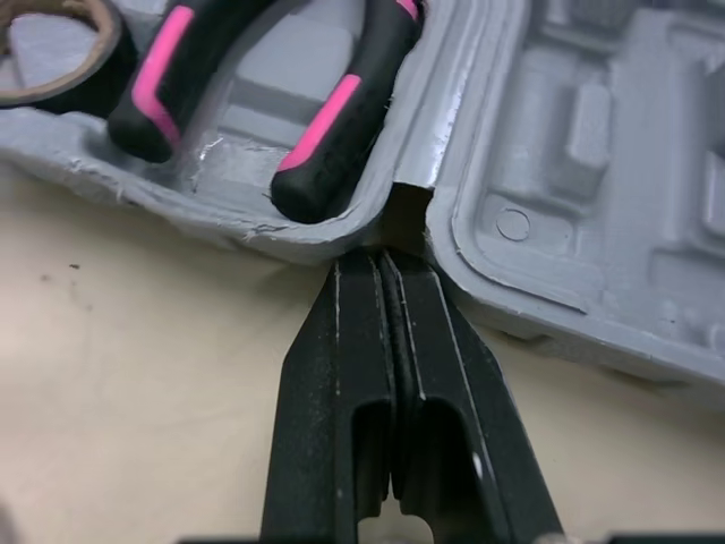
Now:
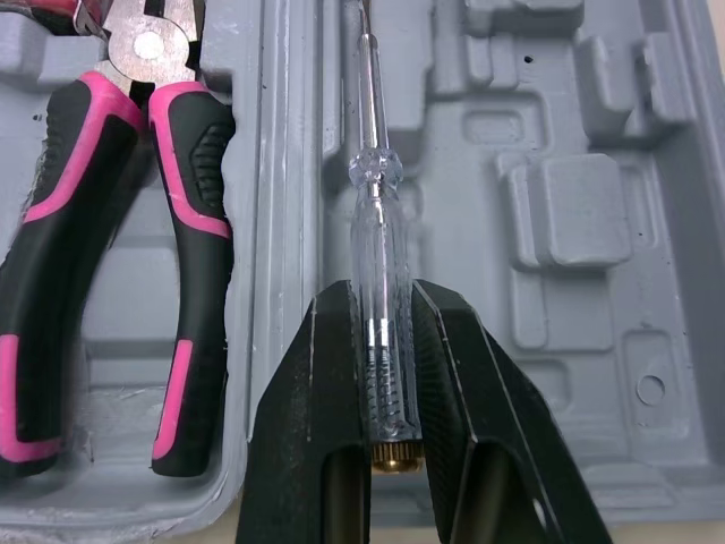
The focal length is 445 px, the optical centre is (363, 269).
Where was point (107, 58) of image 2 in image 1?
out of view
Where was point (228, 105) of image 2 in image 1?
out of view
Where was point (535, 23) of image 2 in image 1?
out of view
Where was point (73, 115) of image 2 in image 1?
out of view
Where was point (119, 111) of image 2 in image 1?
out of view
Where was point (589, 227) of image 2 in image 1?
out of view
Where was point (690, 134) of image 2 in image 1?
out of view
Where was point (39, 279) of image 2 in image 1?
out of view
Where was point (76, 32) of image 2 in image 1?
out of view
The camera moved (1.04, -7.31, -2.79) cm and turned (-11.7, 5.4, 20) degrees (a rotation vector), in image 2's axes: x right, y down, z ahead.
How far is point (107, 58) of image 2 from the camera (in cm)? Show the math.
In image 1: out of view, so can't triangulate
Estimated depth ≈ 12.9 cm
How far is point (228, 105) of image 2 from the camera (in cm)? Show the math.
In image 1: out of view, so can't triangulate
Estimated depth ≈ 12.6 cm
